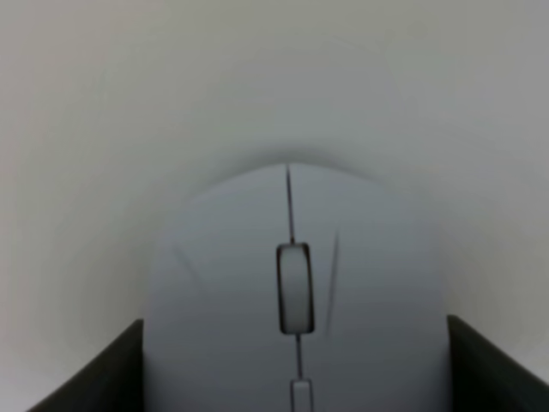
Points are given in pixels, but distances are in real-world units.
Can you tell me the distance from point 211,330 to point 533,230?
72 millimetres

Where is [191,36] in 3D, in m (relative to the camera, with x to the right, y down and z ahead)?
(-0.017, -0.033, 0.100)

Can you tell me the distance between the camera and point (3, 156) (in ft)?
0.345

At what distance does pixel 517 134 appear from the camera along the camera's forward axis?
0.108m

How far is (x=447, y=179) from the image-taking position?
11.0 cm

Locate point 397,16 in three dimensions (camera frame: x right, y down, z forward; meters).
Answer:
(0.023, -0.038, 0.102)

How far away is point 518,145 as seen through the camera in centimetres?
10.9

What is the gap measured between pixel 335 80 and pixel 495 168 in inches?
1.51

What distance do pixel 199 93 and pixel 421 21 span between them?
0.150ft

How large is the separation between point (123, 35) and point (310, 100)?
1.49 inches

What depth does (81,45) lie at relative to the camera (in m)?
0.100

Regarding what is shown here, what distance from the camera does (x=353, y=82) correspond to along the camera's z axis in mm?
104

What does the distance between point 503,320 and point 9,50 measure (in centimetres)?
11.8

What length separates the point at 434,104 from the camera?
106 millimetres

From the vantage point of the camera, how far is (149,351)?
0.312 ft

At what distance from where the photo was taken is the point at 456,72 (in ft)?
0.343

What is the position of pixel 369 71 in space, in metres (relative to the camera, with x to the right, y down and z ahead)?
(0.018, -0.027, 0.104)
